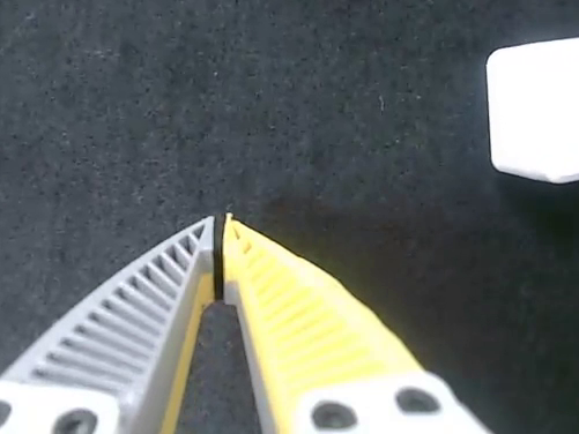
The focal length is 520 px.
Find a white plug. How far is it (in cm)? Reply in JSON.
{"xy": [557, 94], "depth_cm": 11.3}
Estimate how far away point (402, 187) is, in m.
0.138
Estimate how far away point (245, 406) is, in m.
0.133
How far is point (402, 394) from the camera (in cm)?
7.4
